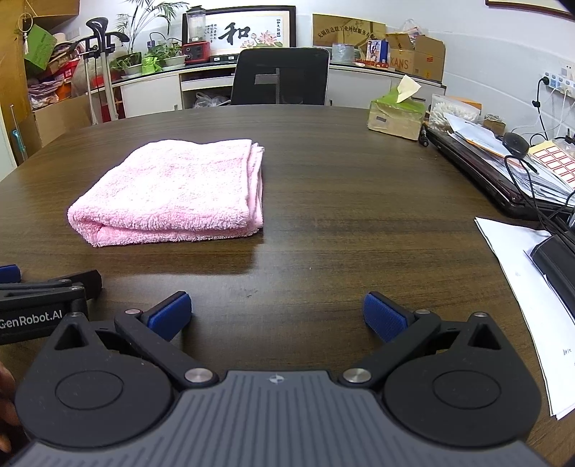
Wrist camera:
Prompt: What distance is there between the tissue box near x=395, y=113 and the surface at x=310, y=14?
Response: About 178.2 cm apart.

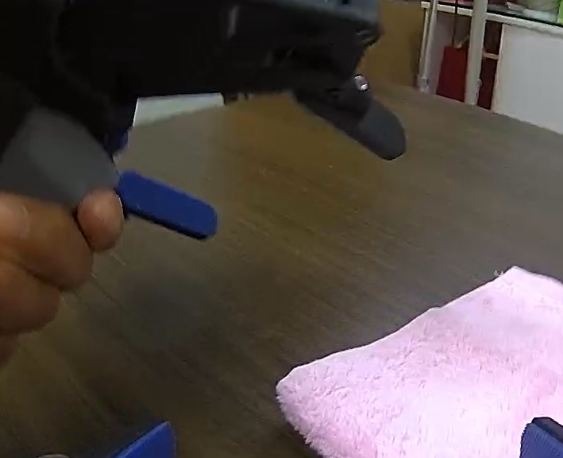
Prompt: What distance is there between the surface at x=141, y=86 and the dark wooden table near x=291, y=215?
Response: About 20.1 cm apart.

